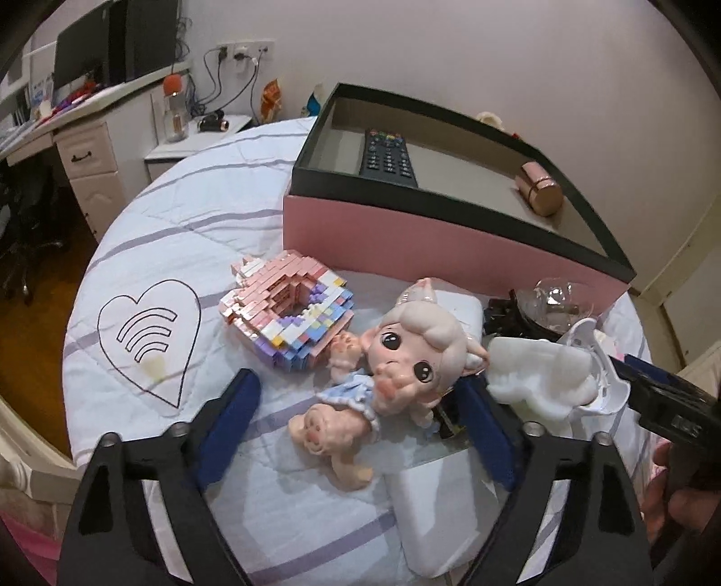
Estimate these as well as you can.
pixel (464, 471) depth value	3.4 inches
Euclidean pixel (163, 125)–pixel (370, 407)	43.6 inches
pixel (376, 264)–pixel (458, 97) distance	44.2 inches
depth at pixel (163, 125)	26.5 inches
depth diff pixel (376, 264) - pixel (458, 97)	-27.3 inches
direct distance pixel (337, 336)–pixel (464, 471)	3.0 inches
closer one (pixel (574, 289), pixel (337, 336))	pixel (337, 336)
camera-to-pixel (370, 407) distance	3.6 inches
